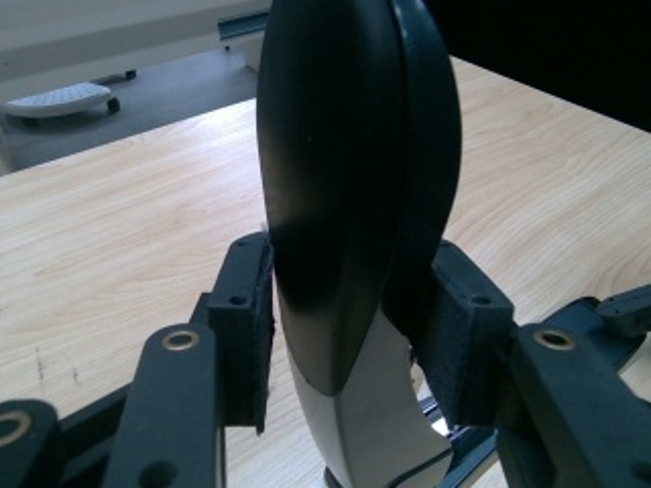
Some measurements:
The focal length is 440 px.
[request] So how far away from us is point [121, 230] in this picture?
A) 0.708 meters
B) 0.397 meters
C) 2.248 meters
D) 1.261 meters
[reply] B
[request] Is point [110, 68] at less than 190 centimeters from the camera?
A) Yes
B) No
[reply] A
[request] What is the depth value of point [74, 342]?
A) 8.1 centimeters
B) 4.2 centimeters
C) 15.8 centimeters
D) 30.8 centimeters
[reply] D
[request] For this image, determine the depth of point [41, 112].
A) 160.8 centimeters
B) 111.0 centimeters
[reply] A
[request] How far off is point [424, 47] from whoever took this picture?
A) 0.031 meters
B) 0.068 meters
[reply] B
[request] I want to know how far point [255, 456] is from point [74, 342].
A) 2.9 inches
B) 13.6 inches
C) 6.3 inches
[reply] C
